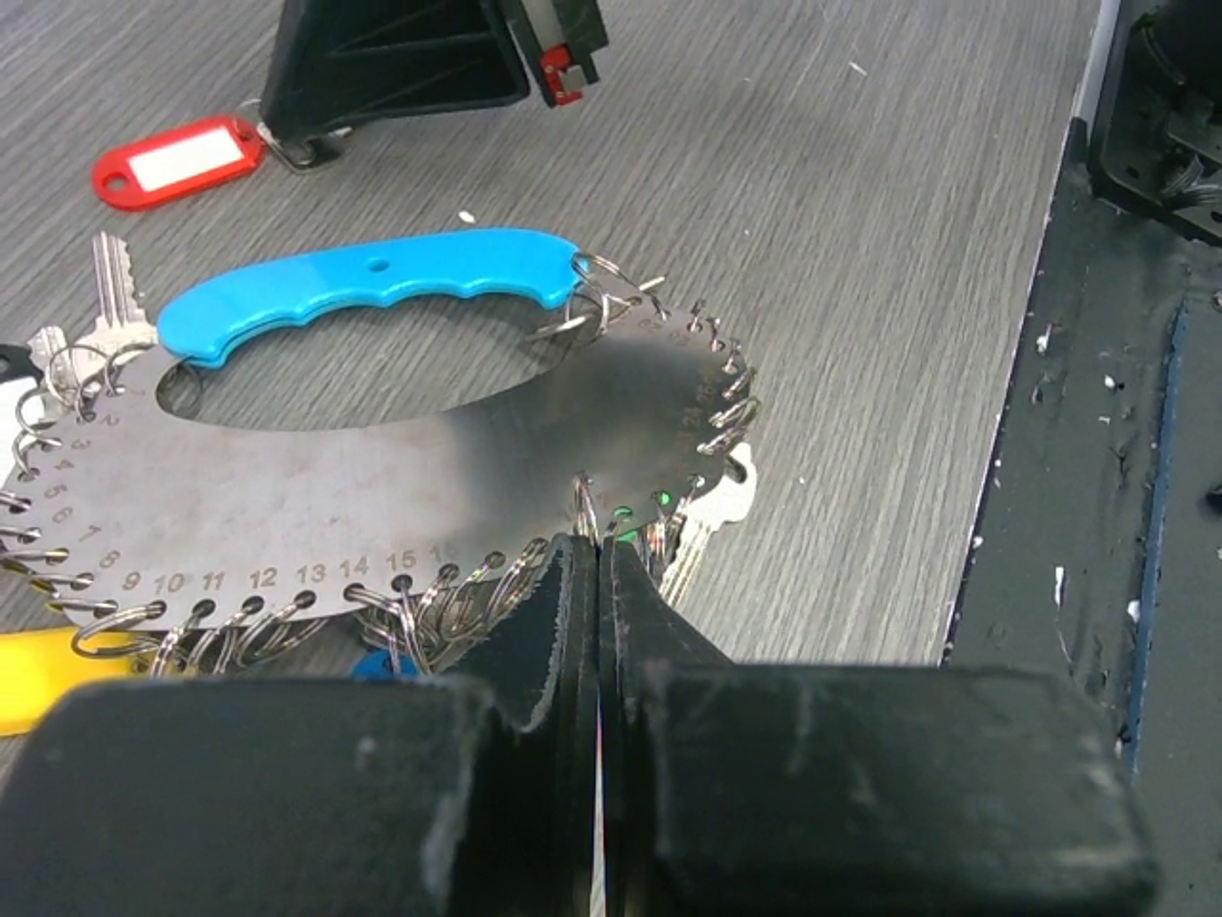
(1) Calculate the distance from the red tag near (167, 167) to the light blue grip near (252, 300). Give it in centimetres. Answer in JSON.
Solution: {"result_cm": 6.0}
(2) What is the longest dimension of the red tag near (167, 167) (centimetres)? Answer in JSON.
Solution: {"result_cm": 4.8}
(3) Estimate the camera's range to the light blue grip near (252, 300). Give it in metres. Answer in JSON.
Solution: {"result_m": 0.200}
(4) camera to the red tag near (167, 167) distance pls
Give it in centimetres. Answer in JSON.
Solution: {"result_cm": 21.9}
